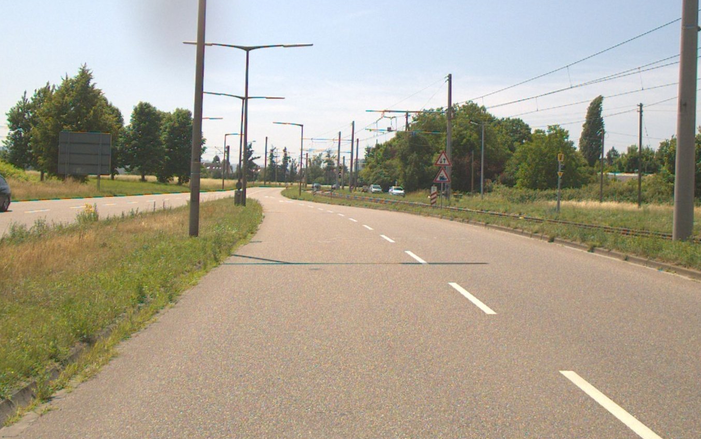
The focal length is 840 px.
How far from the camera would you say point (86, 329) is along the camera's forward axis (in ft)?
24.8

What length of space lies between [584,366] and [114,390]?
3780mm

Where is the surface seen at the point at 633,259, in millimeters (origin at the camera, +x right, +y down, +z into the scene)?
(5462, 731, 16415)

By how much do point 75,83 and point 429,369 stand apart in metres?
66.8

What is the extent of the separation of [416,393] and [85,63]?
226 feet

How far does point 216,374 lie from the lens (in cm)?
659

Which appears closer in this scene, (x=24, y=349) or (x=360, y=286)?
(x=24, y=349)

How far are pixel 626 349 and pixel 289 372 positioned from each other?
3.17m

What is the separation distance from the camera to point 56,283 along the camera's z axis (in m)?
9.97

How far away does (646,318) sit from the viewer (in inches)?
372

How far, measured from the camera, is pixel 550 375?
22.0ft

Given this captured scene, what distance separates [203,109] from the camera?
1928 centimetres

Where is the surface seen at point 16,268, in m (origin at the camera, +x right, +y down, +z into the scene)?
(-4.34, 0.61, 10.85)

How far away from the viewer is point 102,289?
977 cm

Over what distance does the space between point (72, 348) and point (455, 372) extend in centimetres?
316

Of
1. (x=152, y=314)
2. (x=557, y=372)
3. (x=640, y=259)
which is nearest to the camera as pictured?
(x=557, y=372)

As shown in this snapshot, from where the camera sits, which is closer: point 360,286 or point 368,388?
point 368,388

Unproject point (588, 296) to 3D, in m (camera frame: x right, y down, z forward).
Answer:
(3.16, 0.97, 11.27)

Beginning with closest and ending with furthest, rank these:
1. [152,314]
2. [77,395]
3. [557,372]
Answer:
[77,395]
[557,372]
[152,314]

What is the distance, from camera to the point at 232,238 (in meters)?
20.4

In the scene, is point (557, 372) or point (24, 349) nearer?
point (24, 349)

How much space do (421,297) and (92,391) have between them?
566cm

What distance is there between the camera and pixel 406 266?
14850 millimetres
